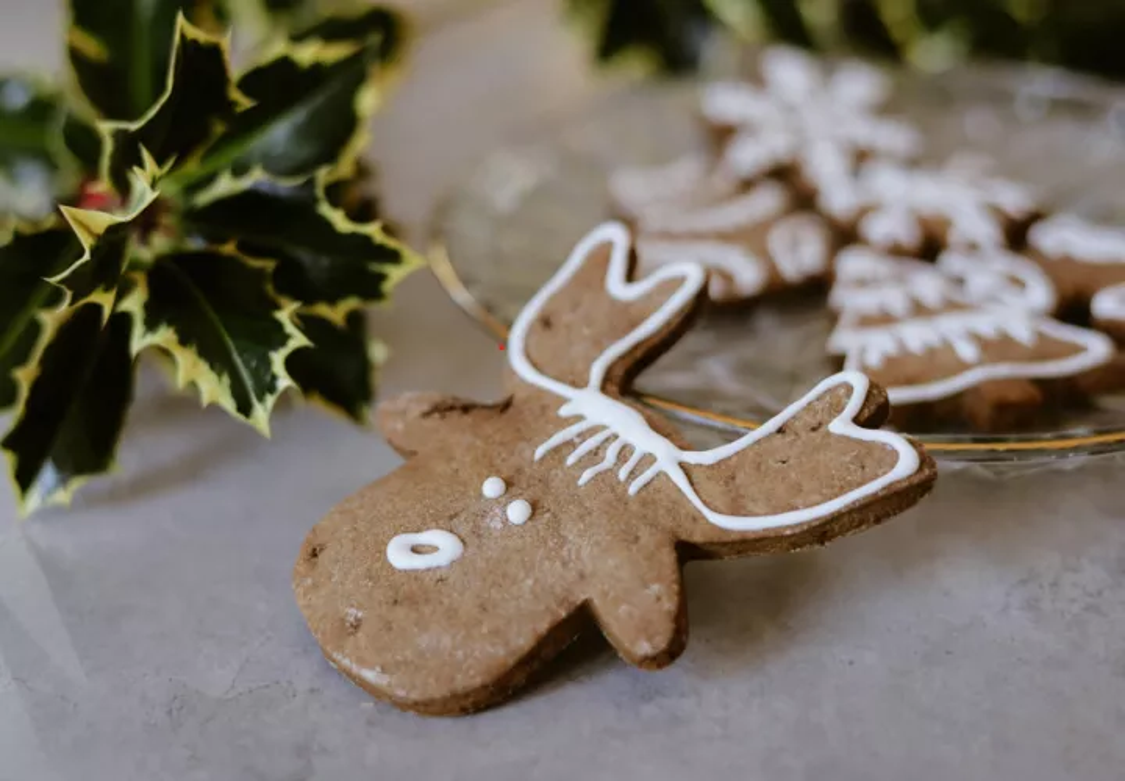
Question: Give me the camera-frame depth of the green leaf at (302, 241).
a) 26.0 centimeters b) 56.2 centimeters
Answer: a

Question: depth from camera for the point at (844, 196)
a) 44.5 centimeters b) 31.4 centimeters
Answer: b

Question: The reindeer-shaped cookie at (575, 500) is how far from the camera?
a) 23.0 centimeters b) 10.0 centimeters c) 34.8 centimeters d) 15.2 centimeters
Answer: a

